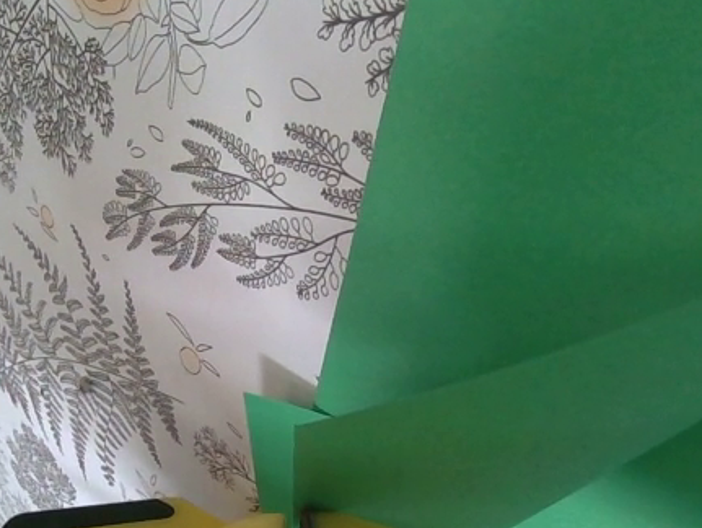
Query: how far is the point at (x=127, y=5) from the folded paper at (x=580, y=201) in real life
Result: 10.5 centimetres
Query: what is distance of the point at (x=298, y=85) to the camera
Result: 11.4 centimetres
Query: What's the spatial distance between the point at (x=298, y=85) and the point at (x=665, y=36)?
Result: 5.8 centimetres
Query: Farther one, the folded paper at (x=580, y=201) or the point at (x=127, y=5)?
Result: The point at (x=127, y=5)
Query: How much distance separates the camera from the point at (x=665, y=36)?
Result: 7.8 centimetres
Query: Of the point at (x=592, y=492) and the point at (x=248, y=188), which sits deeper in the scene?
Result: The point at (x=248, y=188)
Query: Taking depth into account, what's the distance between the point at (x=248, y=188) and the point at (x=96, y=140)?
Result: 5.8 centimetres
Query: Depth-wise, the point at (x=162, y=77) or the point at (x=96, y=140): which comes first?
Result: The point at (x=162, y=77)
